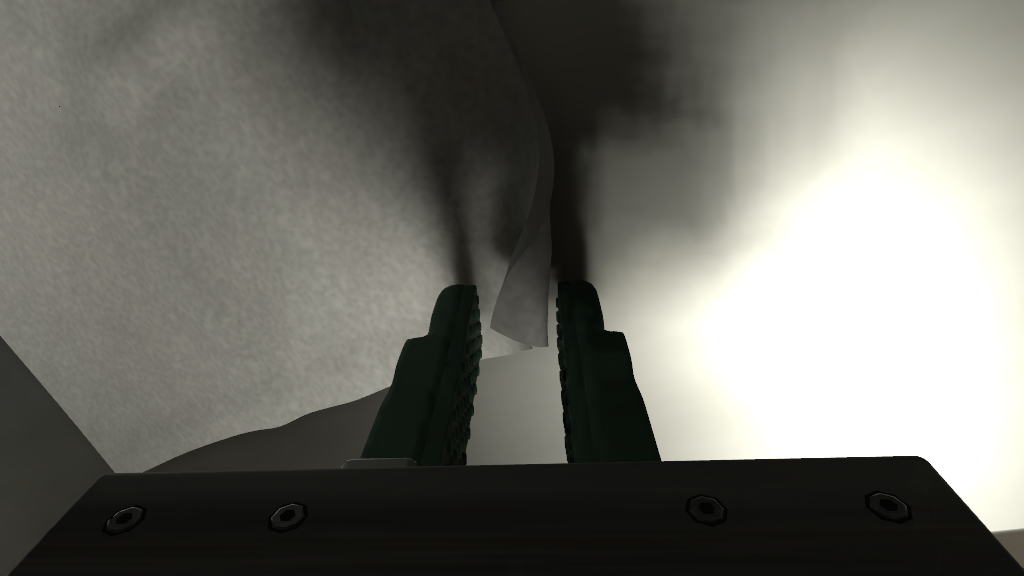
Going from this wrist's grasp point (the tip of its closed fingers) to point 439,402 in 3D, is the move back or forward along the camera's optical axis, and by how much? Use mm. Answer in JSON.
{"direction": "back", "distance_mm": 53}

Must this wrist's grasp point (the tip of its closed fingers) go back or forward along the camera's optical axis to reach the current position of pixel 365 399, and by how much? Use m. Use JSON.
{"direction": "forward", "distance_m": 0.054}

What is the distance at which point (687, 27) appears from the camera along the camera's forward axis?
133 millimetres

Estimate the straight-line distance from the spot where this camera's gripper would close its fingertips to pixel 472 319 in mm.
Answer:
20

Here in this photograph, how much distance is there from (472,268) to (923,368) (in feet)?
0.412

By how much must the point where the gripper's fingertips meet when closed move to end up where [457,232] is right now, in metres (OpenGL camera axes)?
(-0.018, 0.024, -0.006)

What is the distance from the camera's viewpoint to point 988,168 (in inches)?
5.01

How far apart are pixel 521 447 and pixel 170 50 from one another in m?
0.169

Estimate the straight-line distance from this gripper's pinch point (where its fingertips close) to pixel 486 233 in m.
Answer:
0.025

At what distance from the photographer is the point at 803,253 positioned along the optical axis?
147mm

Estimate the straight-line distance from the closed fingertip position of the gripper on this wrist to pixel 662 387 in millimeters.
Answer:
52

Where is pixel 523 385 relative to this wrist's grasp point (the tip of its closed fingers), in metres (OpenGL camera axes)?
(0.002, -0.026, -0.028)

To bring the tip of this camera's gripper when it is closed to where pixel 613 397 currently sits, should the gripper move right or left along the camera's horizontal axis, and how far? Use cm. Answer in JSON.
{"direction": "right", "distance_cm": 1.7}

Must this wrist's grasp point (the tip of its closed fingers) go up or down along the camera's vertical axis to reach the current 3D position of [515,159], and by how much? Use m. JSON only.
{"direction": "up", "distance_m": 0.041}

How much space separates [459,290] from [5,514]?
1.279ft

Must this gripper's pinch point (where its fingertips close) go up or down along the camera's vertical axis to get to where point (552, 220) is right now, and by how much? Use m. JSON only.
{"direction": "up", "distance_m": 0.027}

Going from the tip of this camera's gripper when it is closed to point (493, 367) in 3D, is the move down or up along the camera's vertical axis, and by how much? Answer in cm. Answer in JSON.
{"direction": "down", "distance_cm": 2.0}

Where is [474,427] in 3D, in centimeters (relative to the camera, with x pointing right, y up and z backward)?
(-1.4, -5.1, -20.7)

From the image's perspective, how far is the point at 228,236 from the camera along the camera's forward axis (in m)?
0.194

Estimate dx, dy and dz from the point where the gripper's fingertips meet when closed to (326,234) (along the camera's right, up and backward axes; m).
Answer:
(-0.062, 0.025, -0.021)
